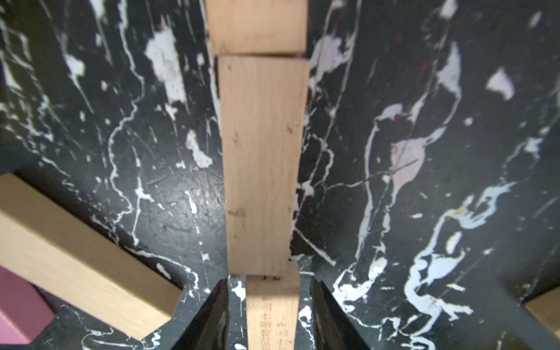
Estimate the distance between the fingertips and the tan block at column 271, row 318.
1.1 cm.
